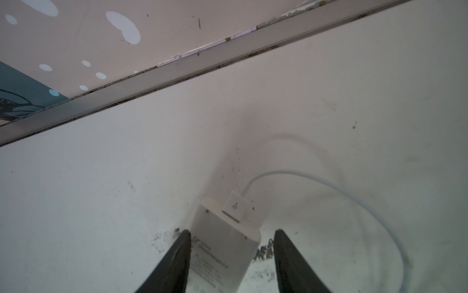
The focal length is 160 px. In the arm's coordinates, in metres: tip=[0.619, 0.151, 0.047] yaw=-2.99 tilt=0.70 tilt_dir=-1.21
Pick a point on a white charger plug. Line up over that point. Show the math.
White charger plug: pixel (222, 243)
Going straight down, the gripper lands at: (232, 235)
Error right in the picture ≈ -0.006 m
Error up in the picture ≈ -0.004 m
Picture right, in the arm's axes = (cos(yaw), sin(yaw)) = (cos(-2.99), sin(-2.99)) = (-0.989, -0.151)
Picture up, in the arm's axes = (-sin(yaw), cos(yaw)) = (0.151, -0.989)
Move = error right × picture right + error up × picture up = -0.006 × (-0.989, -0.151) + (-0.004) × (0.151, -0.989) = (0.005, 0.005) m
Target = tip + move = (0.619, 0.151) + (0.005, 0.005) = (0.624, 0.156) m
Distance to move = √(0.005² + 0.005²) = 0.007 m
Already lined up (within 0.02 m)? 0.007 < 0.02, so yes
